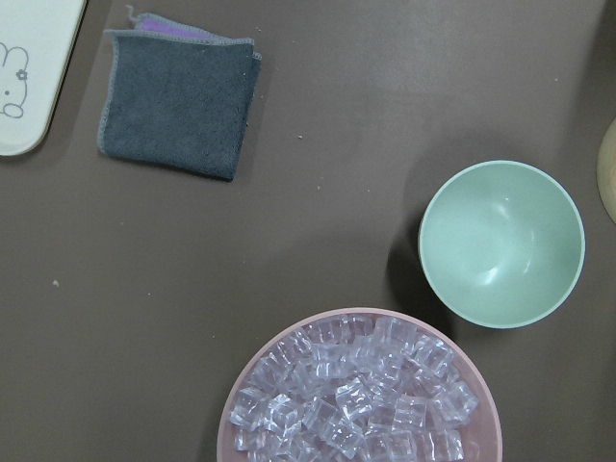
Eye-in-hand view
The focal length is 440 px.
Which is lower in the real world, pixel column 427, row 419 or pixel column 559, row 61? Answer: pixel column 559, row 61
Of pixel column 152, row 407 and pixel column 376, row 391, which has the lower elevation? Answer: pixel column 152, row 407
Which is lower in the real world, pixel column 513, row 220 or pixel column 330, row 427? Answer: pixel column 513, row 220
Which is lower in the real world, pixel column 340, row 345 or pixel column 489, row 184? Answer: pixel column 489, row 184
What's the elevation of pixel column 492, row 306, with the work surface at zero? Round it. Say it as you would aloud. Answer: three centimetres
